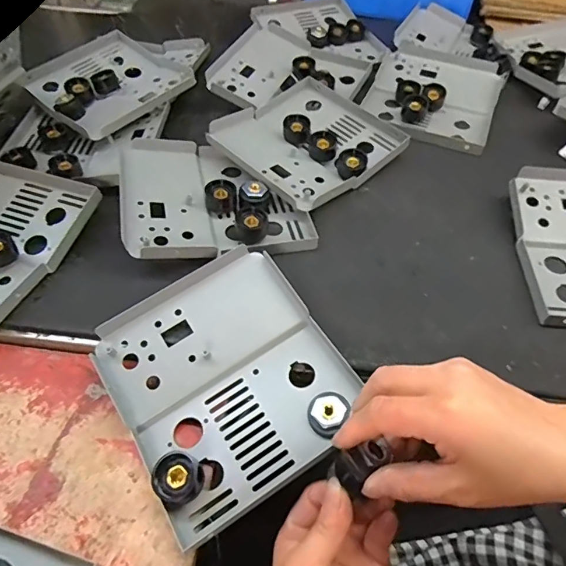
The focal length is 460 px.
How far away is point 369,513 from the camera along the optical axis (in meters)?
0.294

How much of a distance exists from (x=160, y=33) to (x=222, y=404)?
674 mm

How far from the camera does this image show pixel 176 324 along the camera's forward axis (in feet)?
1.210

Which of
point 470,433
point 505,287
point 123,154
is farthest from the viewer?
point 123,154

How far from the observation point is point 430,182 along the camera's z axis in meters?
0.514

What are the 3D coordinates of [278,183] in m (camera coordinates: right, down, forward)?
(-0.004, -0.100, 0.467)

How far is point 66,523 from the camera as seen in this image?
30.2 centimetres

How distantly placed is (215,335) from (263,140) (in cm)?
25.1

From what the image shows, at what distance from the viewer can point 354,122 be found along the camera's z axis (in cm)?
54.7

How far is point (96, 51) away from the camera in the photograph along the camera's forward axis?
63.8cm

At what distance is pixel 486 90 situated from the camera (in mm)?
608

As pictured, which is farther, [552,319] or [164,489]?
[552,319]

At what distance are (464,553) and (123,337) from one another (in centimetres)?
34.7

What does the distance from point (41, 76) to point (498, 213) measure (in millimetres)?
583

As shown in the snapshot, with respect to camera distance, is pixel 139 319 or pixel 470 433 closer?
pixel 470 433

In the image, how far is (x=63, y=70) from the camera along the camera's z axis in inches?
24.40

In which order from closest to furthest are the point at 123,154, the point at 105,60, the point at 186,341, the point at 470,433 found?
the point at 470,433 < the point at 186,341 < the point at 123,154 < the point at 105,60

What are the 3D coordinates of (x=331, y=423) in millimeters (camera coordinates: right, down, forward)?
(33, 96, 316)

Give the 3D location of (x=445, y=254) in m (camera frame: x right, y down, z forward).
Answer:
(0.153, -0.027, 0.436)

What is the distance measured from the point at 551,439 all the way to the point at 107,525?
27.0 cm

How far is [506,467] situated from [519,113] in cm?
52.8

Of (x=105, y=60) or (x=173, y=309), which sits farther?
(x=105, y=60)

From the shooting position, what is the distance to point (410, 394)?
24.5 centimetres
